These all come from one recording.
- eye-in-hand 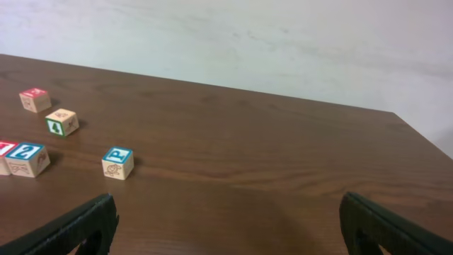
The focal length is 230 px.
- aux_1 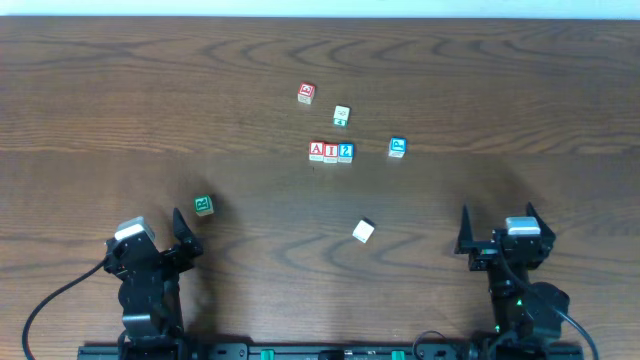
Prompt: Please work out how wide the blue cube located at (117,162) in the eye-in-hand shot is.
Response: 44 mm.

